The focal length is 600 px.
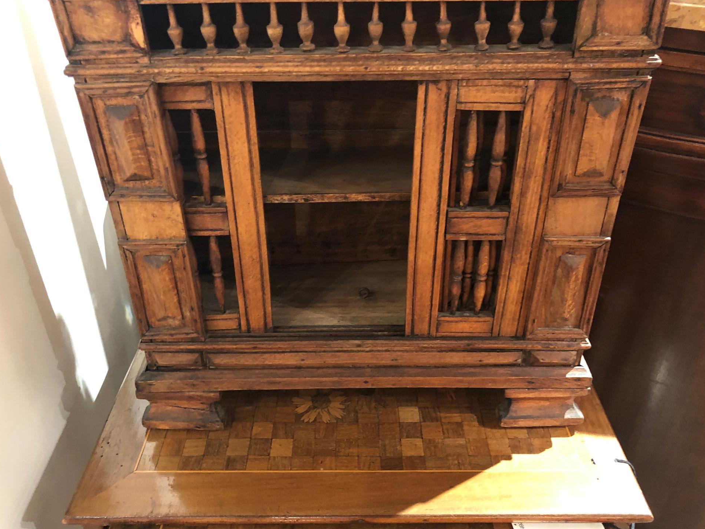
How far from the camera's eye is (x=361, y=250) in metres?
1.44

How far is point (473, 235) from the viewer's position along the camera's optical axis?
40.9 inches

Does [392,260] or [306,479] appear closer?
[306,479]

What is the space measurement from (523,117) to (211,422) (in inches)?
32.3

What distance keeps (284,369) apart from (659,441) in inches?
37.3

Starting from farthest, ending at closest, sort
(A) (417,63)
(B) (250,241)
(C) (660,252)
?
(C) (660,252) > (B) (250,241) > (A) (417,63)

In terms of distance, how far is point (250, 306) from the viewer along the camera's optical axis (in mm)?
1109

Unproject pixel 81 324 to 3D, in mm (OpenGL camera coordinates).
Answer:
(-632, -141, -1402)

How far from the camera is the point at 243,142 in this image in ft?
3.16

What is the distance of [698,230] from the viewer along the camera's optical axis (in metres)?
1.20

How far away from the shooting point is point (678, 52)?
3.53 ft

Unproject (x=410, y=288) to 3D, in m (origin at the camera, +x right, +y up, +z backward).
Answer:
(0.11, -0.04, -1.09)

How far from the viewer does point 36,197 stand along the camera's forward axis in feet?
4.01

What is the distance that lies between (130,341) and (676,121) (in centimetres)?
143

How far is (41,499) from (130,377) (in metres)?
0.30

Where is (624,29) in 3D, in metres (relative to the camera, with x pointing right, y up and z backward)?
(0.39, 0.34, -0.86)

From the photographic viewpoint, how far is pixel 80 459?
1372mm

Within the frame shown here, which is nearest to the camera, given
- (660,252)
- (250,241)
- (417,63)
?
(417,63)

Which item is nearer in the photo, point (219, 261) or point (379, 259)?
point (219, 261)

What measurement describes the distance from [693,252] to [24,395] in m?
1.36

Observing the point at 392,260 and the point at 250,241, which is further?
the point at 392,260

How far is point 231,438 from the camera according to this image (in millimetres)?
1200

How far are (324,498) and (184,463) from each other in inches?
11.1
